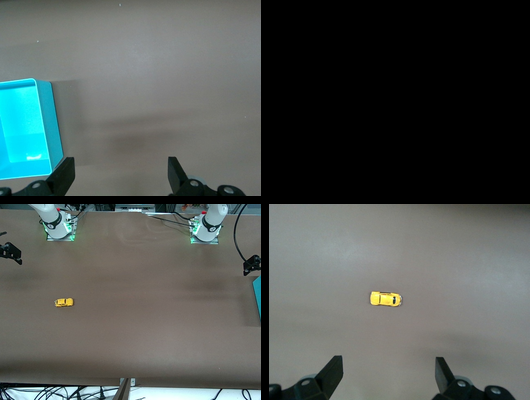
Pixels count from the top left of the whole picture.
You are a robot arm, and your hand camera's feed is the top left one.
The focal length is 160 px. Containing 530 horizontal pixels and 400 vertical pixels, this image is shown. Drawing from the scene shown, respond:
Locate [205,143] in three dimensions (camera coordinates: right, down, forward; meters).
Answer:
(0.280, 0.166, 0.595)

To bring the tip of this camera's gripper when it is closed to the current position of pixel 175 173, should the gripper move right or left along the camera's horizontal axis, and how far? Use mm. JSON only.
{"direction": "right", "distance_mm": 44}

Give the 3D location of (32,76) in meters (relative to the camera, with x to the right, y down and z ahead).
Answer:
(-0.372, -0.087, 0.590)

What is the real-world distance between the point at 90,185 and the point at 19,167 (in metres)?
0.277

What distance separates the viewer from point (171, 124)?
59.2 centimetres

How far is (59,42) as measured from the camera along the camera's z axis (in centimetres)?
57.0

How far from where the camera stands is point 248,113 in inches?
22.66

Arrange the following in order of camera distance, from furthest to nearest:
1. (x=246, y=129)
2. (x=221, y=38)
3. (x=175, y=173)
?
1. (x=246, y=129)
2. (x=221, y=38)
3. (x=175, y=173)

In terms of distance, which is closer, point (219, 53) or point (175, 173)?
point (175, 173)

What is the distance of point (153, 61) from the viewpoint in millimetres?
566

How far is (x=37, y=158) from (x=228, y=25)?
867mm

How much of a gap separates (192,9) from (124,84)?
1.148 ft

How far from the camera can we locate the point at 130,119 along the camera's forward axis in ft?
1.954

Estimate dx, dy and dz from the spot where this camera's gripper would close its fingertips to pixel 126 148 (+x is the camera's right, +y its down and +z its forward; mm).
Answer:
(-9, 127, 446)

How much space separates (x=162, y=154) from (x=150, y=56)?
37.2cm

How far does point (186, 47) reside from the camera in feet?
1.823

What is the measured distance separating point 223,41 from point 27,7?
707 mm

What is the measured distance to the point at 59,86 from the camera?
1.934 feet

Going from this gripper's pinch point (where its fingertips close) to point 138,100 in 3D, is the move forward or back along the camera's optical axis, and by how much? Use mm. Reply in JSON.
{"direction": "forward", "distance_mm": 421}

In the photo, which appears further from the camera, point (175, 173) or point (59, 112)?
point (59, 112)

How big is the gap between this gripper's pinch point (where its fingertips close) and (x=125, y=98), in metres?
0.427

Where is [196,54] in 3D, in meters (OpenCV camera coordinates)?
(0.230, -0.160, 0.557)

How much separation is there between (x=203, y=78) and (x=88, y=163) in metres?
0.544

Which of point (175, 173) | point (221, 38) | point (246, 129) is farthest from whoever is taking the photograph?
point (246, 129)

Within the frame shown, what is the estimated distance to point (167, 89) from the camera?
57.7cm

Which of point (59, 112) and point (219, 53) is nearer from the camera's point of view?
point (219, 53)

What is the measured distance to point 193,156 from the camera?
604 millimetres
